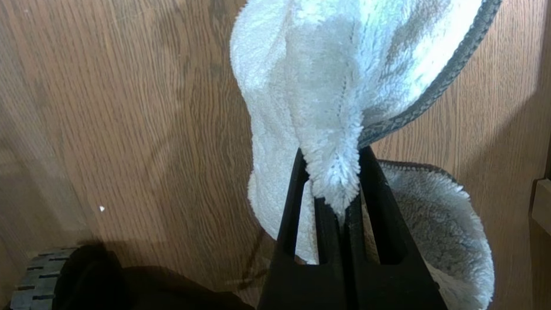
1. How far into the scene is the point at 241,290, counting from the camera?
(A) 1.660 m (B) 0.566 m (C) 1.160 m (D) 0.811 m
(B)
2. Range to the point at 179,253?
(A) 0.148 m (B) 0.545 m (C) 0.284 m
(B)
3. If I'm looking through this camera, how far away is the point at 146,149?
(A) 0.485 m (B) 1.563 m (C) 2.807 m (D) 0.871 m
(A)
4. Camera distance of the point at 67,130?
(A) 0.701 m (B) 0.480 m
(B)
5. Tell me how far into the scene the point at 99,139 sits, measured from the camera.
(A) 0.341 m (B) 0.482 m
(B)
